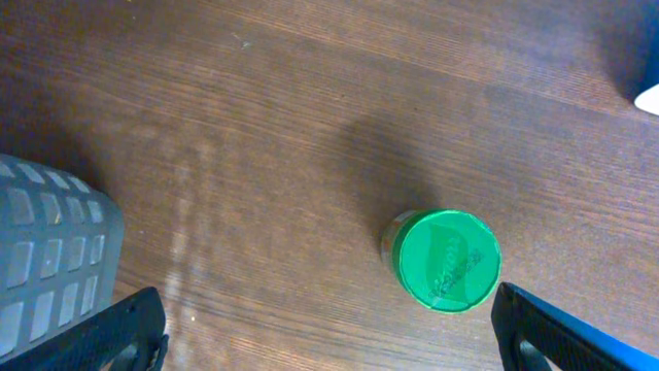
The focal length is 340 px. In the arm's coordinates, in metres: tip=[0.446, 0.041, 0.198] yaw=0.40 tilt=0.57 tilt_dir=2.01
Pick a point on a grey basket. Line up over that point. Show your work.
Grey basket: at (60, 217)
Where the gripper would land: (334, 250)
Error right in the image ≈ -0.174 m
Error up in the image ≈ 0.024 m
Image right, in the arm's axes = (cos(yaw), sin(yaw)) = (cos(0.40), sin(0.40)) = (0.921, 0.389)
Image up, in the arm's axes = (-sin(yaw), cos(yaw)) = (-0.389, 0.921)
Move = error right × image right + error up × image up = -0.174 × (0.921, 0.389) + 0.024 × (-0.389, 0.921) = (-0.170, -0.046) m
Target = tip + move = (0.446, 0.041) + (-0.170, -0.046) = (0.276, -0.005) m
Distance to move = √((-0.170)² + (-0.046)²) = 0.176 m
Lined up already (within 0.02 m)? 0.176 ≥ 0.02, so no
